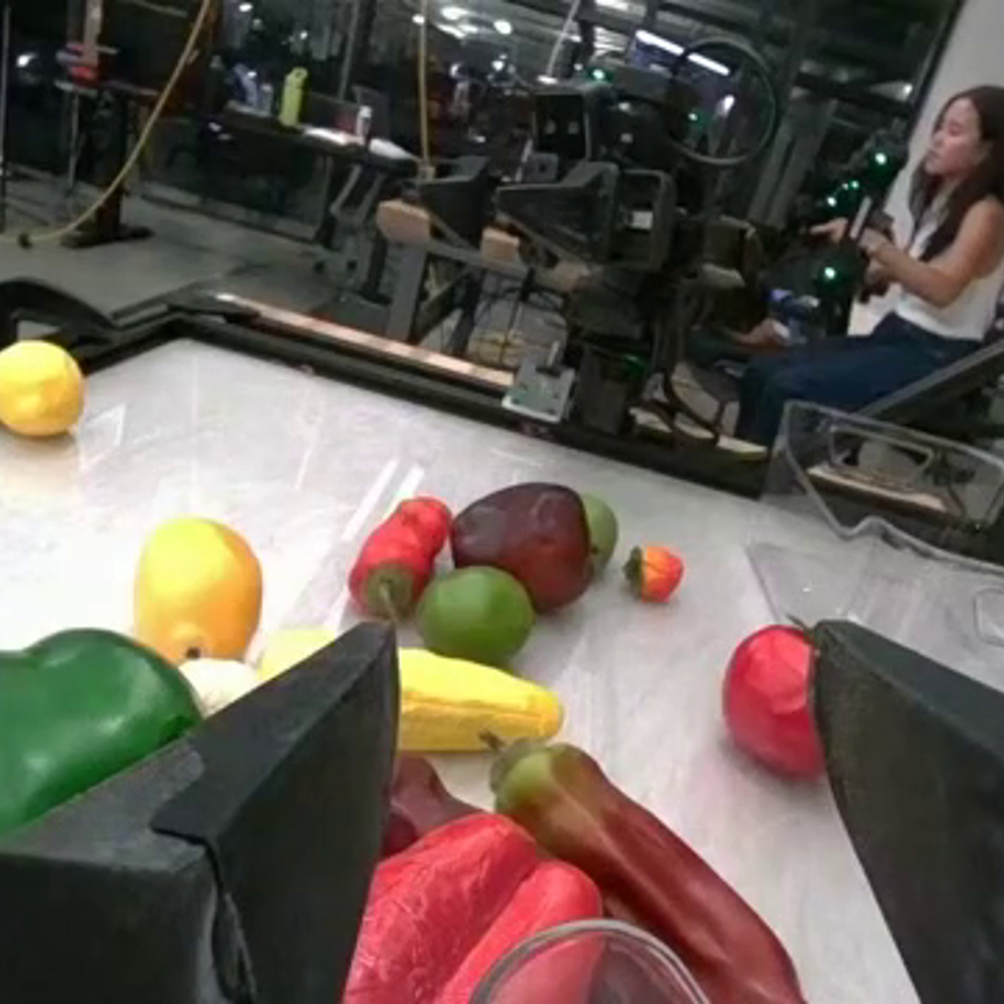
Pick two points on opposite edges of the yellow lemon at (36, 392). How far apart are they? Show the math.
Physical size ~ 5.5 cm
Edges: (36, 341), (36, 436)
Apparent size = 436 - 341 = 95 px
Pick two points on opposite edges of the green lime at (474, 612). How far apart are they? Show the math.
Physical size ~ 5.2 cm
Edges: (418, 602), (531, 623)
Apparent size = sqrt((531 - 418)**2 + (623 - 602)**2) = 115 px
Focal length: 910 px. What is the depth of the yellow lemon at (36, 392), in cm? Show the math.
Distance = focal length * physical size / apparent size = 910 * 5.5 / 95 = 52.7 cm
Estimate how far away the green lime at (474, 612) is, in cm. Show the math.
Distance = focal length * physical size / apparent size = 910 * 5.2 / 115 = 41.1 cm
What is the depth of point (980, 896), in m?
0.073
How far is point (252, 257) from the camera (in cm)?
484.0
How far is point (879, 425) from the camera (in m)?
0.745
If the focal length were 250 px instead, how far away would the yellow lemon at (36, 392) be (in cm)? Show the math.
Distance = focal length * physical size / apparent size = 250 * 5.5 / 95 = 14.5 cm
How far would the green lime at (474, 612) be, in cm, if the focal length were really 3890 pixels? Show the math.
Distance = focal length * physical size / apparent size = 3890 * 5.2 / 115 = 175.9 cm
